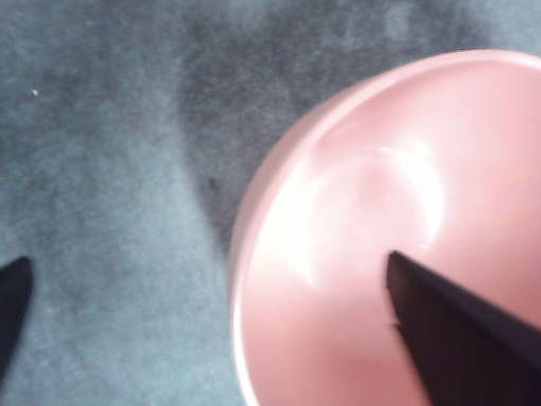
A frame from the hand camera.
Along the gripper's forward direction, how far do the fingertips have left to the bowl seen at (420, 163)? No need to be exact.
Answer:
0.06 m
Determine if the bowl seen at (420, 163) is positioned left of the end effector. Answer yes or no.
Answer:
no
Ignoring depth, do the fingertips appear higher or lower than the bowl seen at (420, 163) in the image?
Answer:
lower
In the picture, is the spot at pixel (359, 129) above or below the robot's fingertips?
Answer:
above
